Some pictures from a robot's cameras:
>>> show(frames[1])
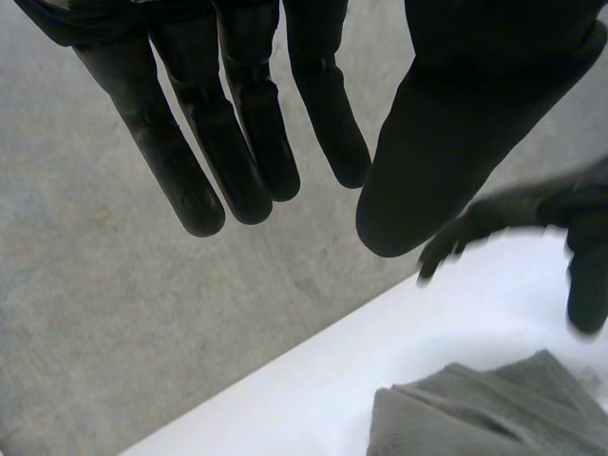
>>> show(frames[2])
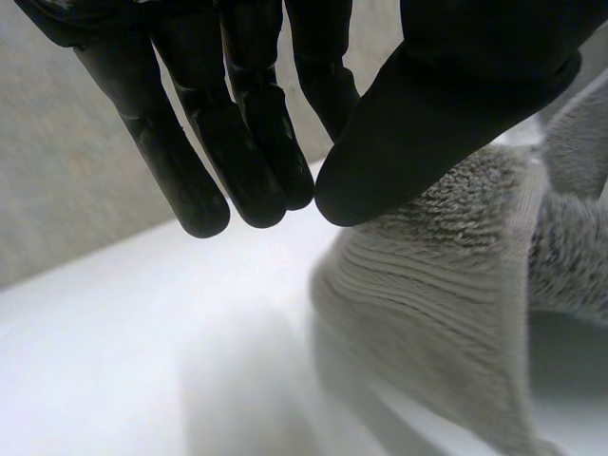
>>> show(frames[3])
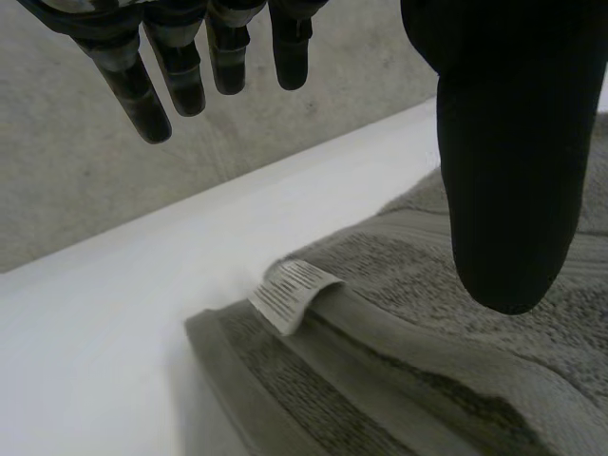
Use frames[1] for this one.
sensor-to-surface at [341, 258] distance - 81.4 centimetres
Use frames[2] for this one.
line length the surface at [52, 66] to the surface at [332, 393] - 63.0 centimetres
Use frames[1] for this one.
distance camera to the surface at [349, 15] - 78.8 centimetres
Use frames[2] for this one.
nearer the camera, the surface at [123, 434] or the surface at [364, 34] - the surface at [123, 434]
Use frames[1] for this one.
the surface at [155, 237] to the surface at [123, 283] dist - 10.1 centimetres
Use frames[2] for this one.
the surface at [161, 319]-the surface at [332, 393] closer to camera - the surface at [332, 393]
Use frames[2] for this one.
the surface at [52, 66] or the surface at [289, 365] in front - the surface at [289, 365]
